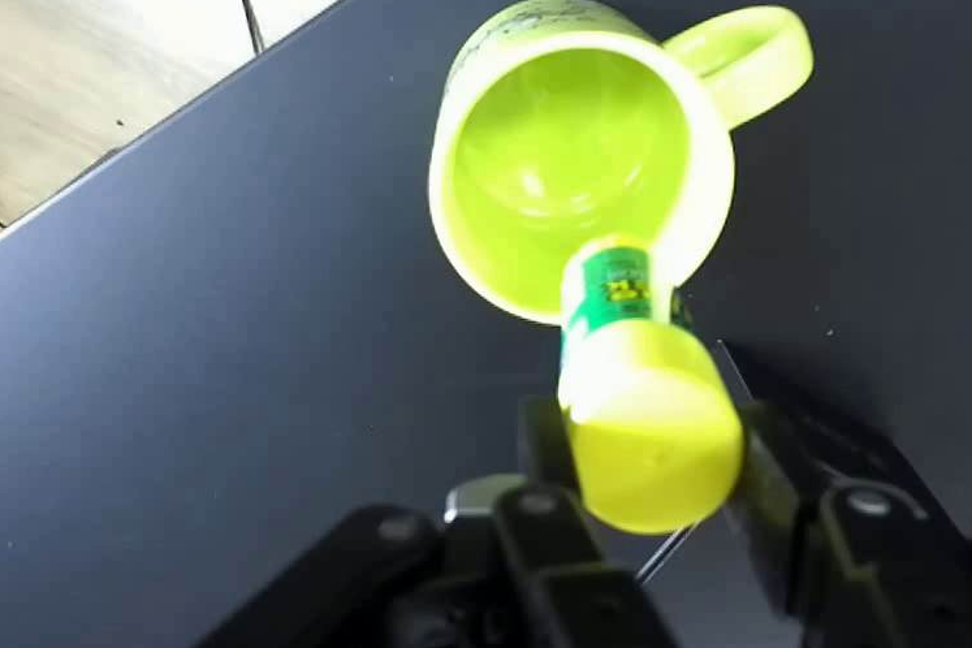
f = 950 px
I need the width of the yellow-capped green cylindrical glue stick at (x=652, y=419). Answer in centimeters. 2.8 centimeters
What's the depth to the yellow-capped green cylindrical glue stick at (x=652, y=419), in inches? 6.2 inches
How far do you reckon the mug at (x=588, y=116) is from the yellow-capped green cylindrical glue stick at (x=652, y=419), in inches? 8.0 inches
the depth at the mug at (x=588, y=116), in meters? 0.338 meters
